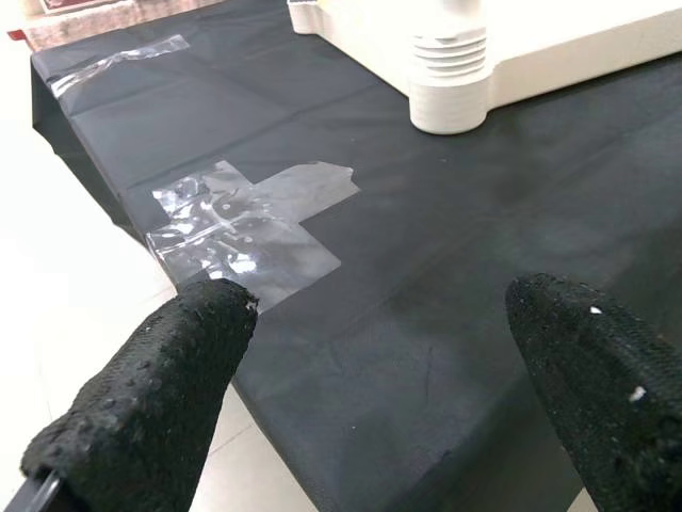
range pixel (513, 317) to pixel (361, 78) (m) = 0.366
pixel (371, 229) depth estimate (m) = 0.247
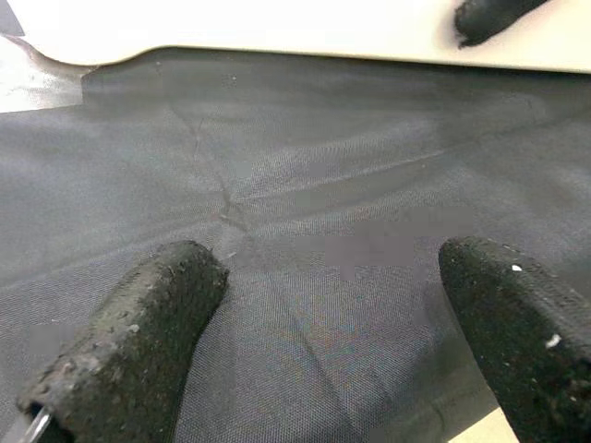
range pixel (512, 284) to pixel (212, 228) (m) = 0.089
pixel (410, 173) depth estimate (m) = 0.160
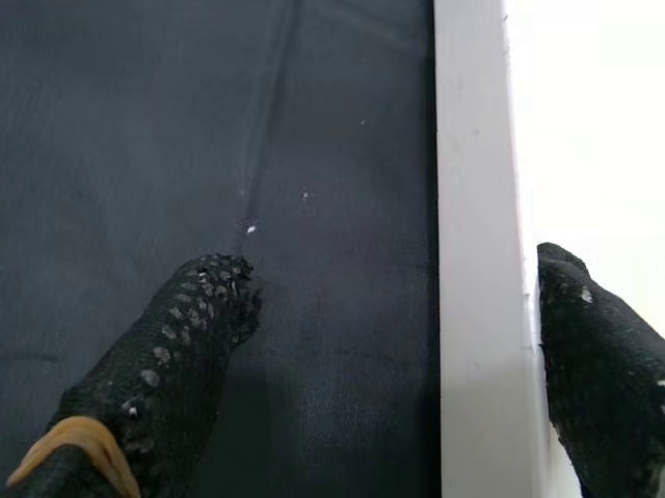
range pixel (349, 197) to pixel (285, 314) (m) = 0.042
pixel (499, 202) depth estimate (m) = 0.094
